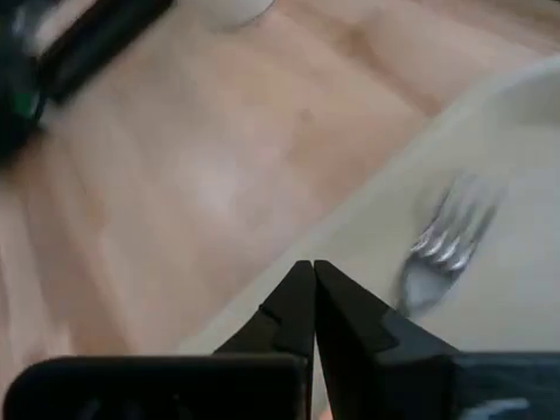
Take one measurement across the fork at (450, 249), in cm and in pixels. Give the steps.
True size ≈ 2.5 cm
Edge pixels: (421, 232), (469, 260)
Apparent size = √((469 - 421)² + (260 - 232)²) = 56 px
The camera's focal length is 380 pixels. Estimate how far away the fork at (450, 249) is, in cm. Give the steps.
Depth = focal length · true size / apparent size = 380 · 2.5 / 56 = 17.0 cm
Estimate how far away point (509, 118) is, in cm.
18.4
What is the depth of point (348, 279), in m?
0.09
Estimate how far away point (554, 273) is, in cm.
15.8
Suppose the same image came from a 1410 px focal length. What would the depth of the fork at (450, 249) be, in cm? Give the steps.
Depth = focal length · true size / apparent size = 1410 · 2.5 / 56 = 62.9 cm
